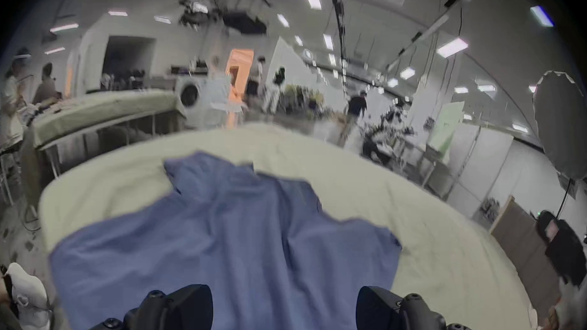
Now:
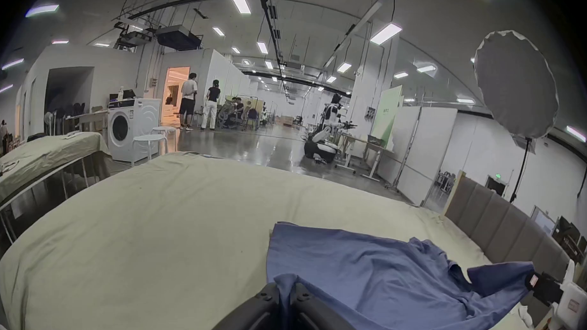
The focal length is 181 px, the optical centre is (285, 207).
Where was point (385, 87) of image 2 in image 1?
[446, 100]
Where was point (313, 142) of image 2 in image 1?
[373, 141]
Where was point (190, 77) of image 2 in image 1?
[258, 60]
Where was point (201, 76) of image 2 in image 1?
[266, 61]
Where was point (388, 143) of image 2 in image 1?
[444, 157]
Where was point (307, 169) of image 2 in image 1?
hidden
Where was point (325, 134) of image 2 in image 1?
[384, 135]
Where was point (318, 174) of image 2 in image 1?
hidden
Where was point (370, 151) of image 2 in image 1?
[425, 161]
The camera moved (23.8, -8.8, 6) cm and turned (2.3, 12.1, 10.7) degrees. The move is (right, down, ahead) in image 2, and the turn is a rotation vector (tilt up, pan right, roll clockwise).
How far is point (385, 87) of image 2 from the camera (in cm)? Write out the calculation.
In image 1: (446, 100)
Lens distortion: too large to triangulate
Estimated depth ≈ 466.9 cm
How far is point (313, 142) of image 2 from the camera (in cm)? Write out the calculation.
In image 1: (373, 141)
Lens distortion: too large to triangulate
Estimated depth ≈ 387.8 cm
